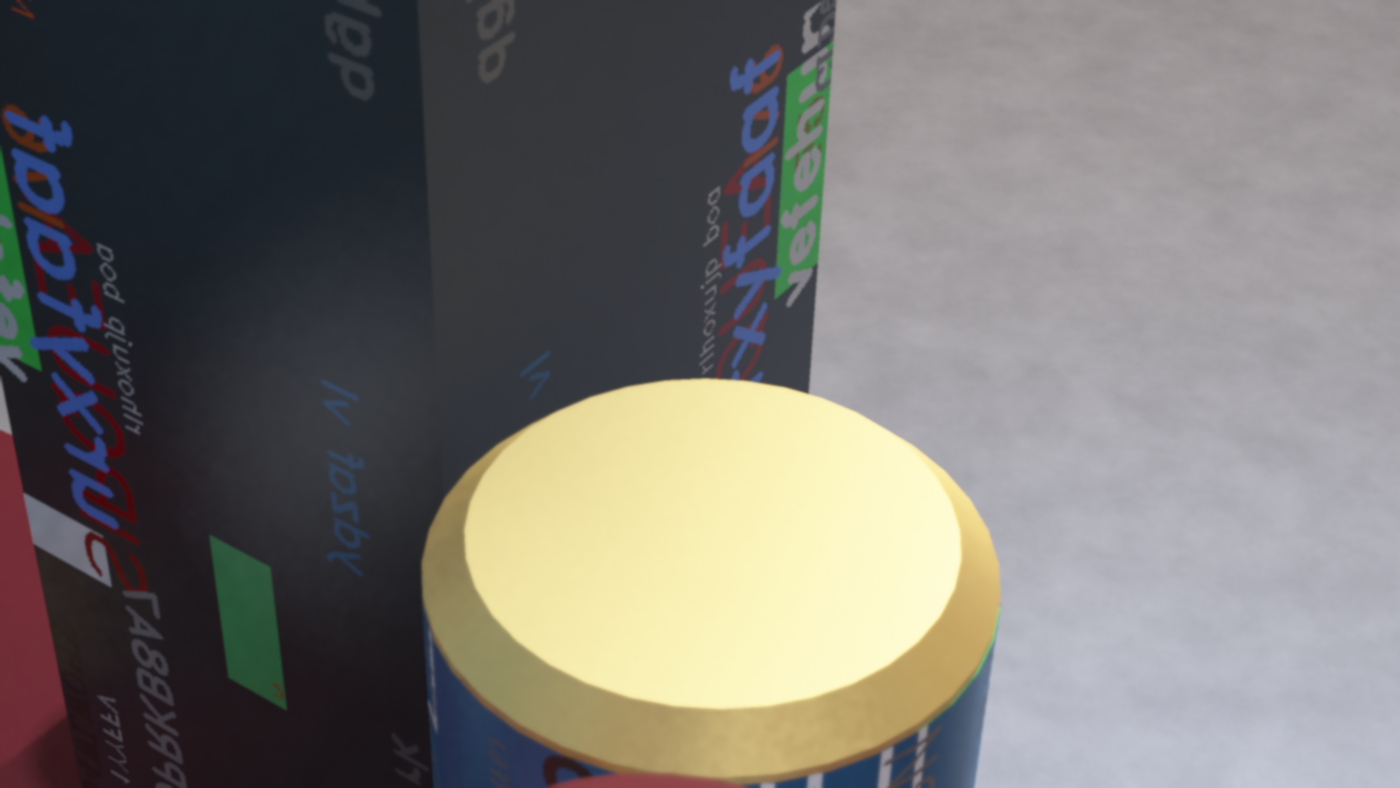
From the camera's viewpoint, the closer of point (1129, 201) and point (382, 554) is point (382, 554).
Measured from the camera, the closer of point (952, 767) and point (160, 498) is point (952, 767).
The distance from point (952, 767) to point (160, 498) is 11.0 cm.
